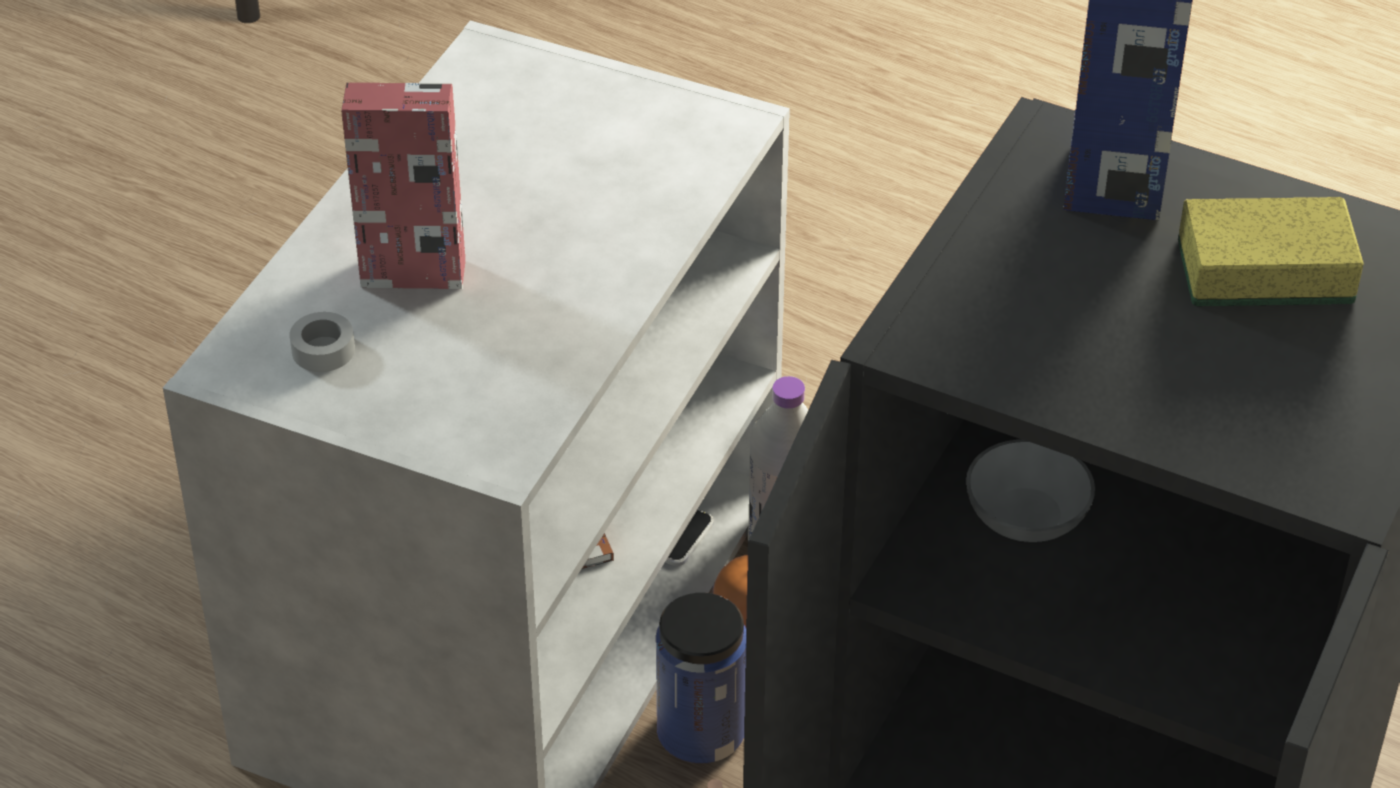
Query: Please report the distance between the lens and pixel (292,703). (Unit: centimeters) A rough figure will do. Just the number.
Result: 244
Query: the depth at pixel (854,722), in centimeters? A rough figure will do. Just the number.
Result: 218
Query: Please tell me the depth of the box at (404,184) as seen from the camera. (Unit: centimeters) A rough figure will do. Just the number.
Result: 222
Query: How far is the sponge at (1269,251) from me, looking through this camera, in centimeters? A rough figure will do. Just the number.
Result: 191
Query: Check whether the distance from the camera to the jar at (700,677) is below 500 centimeters.
Result: yes
